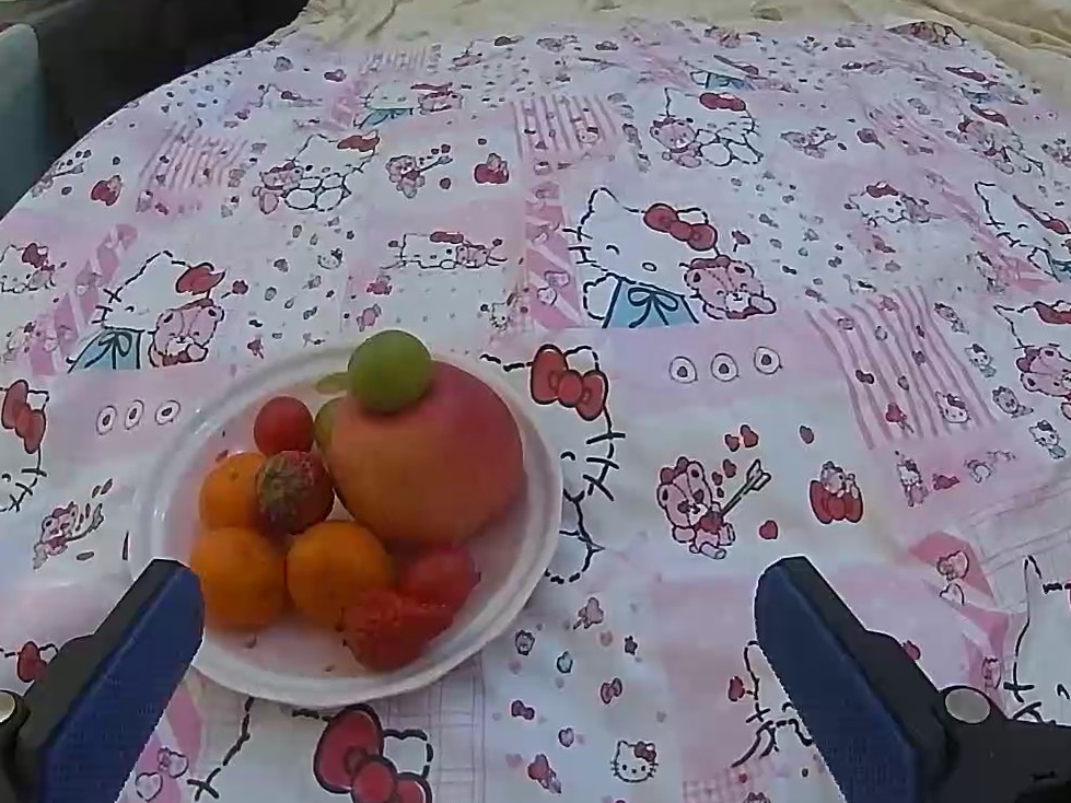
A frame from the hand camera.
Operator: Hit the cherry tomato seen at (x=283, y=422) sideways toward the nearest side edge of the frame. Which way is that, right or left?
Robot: Left
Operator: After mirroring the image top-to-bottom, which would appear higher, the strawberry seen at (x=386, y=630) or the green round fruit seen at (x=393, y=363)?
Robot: The strawberry
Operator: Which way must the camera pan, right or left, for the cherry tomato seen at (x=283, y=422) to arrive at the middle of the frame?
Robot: Left
